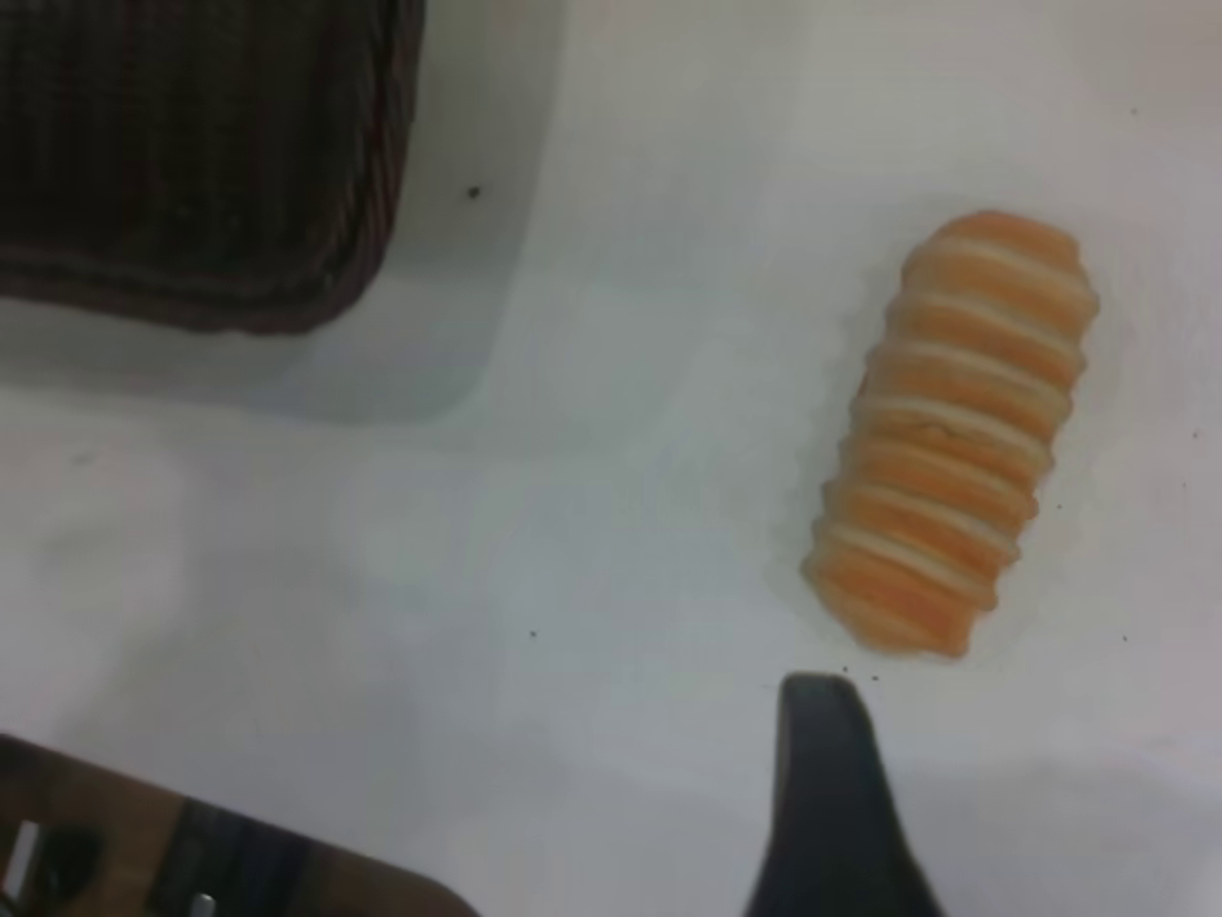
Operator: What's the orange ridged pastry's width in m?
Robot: 0.062 m
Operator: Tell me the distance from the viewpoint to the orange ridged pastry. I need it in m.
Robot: 0.356 m
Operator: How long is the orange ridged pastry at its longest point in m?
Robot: 0.147 m
